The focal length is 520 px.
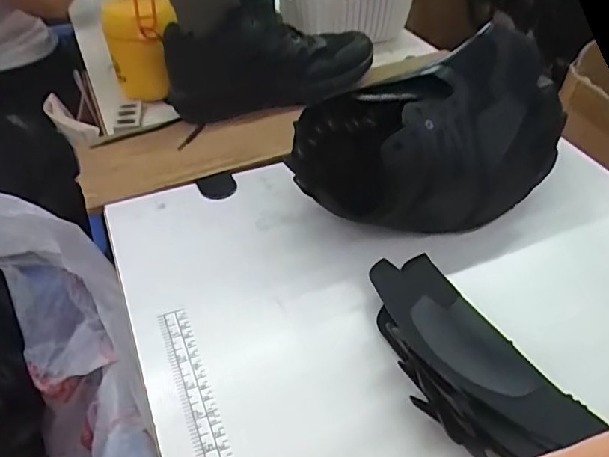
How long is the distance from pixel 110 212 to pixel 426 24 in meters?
1.166

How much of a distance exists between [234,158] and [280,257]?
15.8 centimetres

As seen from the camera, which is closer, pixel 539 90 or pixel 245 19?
pixel 539 90

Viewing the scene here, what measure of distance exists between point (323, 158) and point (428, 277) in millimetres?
137

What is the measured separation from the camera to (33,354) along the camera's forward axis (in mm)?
626

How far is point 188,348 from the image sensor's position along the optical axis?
416mm

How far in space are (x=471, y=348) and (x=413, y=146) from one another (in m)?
0.171

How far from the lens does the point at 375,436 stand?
357 mm

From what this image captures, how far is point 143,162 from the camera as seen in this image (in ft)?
2.001

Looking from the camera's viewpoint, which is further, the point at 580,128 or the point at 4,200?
the point at 580,128

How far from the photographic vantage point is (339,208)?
0.460m

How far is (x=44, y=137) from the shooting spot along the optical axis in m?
0.894

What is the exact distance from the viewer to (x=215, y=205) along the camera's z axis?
540mm

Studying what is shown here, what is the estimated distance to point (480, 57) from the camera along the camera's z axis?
1.558 feet

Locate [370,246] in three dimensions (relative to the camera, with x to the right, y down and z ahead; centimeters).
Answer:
(6.0, 1.6, 47.1)

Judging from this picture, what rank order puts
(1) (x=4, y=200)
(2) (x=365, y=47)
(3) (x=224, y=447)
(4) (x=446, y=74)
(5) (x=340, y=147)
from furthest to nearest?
(2) (x=365, y=47) → (1) (x=4, y=200) → (4) (x=446, y=74) → (5) (x=340, y=147) → (3) (x=224, y=447)

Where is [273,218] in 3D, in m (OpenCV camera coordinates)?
(-0.031, -0.010, 0.519)

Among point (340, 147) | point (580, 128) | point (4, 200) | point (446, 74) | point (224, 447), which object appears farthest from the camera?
point (580, 128)

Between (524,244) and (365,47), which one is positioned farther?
(365,47)

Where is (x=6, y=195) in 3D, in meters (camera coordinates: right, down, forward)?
(-0.322, -0.036, 0.569)

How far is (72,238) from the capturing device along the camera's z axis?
595 mm

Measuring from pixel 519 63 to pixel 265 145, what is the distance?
10.73 inches

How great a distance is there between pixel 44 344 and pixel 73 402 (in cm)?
9.1
